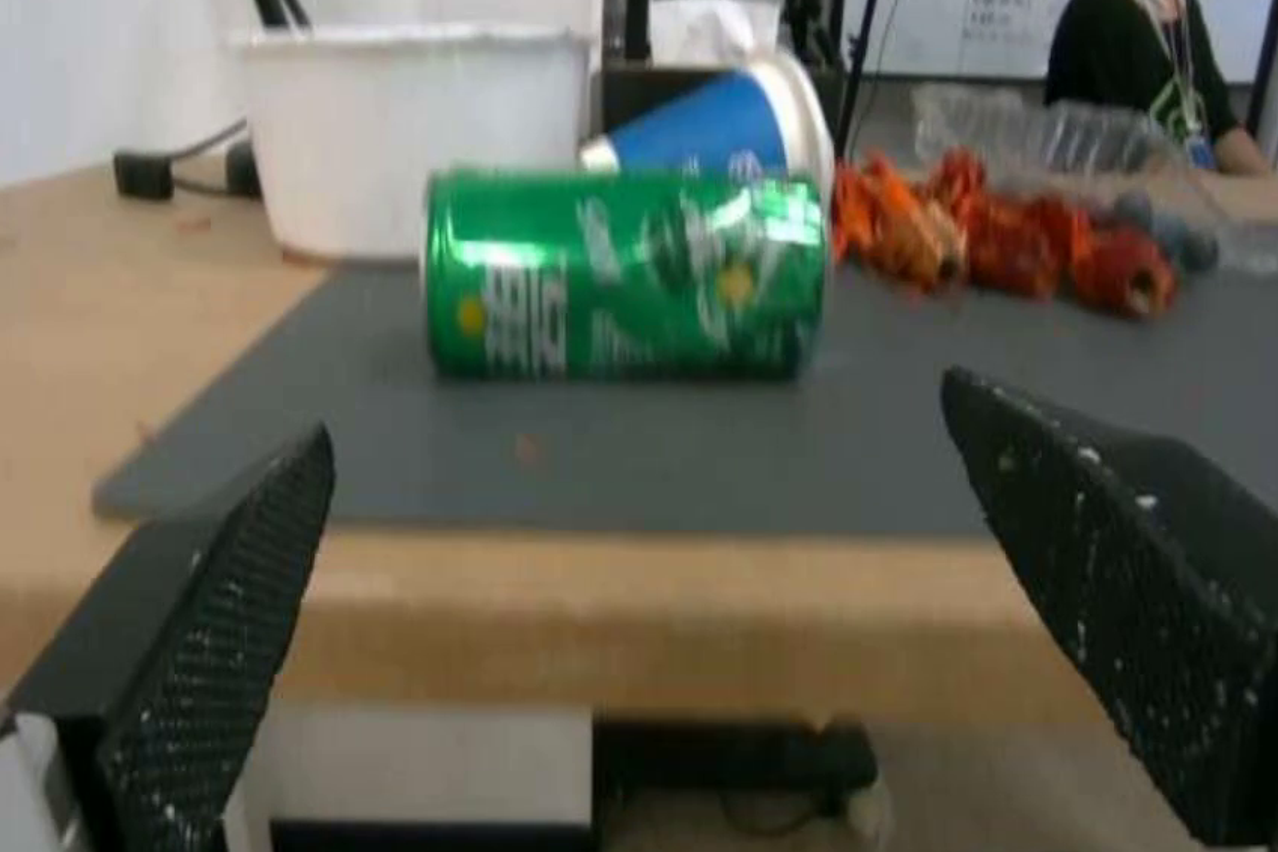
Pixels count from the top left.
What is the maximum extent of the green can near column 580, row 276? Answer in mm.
143 millimeters.
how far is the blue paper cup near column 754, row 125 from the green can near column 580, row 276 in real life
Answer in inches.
6.2 inches.
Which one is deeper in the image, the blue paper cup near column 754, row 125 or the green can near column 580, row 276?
The blue paper cup.
